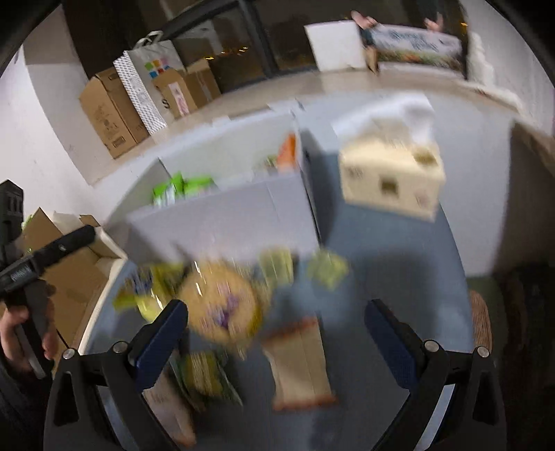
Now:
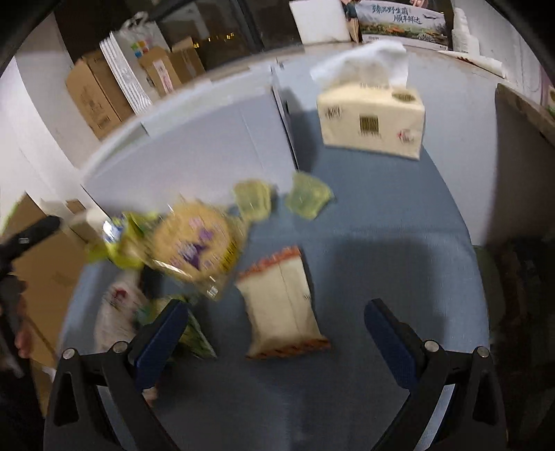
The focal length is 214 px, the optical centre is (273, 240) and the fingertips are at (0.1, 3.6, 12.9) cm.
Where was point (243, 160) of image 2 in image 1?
[267, 227]
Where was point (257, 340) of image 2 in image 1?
[280, 395]
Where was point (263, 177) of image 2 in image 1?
[285, 243]
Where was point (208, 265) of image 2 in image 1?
[236, 331]
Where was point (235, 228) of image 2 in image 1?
[260, 295]
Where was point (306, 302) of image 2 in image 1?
[322, 367]
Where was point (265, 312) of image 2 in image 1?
[287, 373]
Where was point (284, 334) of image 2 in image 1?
[302, 392]
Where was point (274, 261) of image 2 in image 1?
[295, 328]
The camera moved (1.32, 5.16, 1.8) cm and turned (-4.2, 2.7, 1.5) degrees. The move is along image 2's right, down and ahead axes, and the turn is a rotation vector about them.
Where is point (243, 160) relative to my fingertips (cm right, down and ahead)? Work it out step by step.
In image 1: (267, 227)
Lens distortion: too large to triangulate
Depth by eye ~ 19.6 cm
Right of the camera ~ -2.9 cm
Down from the camera ~ -7.7 cm
Offset = (right, down, depth) - fingertips = (-2.9, -7.7, 19.6) - (0.1, 3.6, 12.9) = (-3.0, -11.3, 6.7) cm
Would the fingertips close on that exact spot? no
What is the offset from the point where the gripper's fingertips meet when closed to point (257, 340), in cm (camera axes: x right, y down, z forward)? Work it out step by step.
In image 1: (280, 395)
Lens distortion: too large to triangulate
Depth by eye ~ 14.1 cm
Right of the camera ~ -1.1 cm
Down from the camera ~ 7.2 cm
Offset = (right, down, depth) - fingertips = (-1.1, 7.2, 14.1) - (0.1, 3.6, 12.9) = (-1.2, 3.6, 1.2) cm
Would the fingertips close on that exact spot? no
